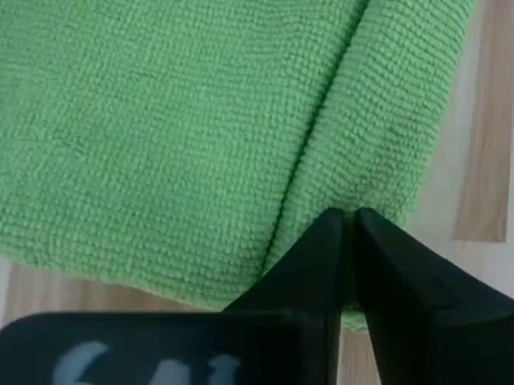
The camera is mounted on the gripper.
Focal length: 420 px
Q: How does the arm need to move the fingertips, in the gripper frame, to reach the green towel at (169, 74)? Give it in cm.
A: left 4.7 cm / up 3.7 cm / forward 1.9 cm
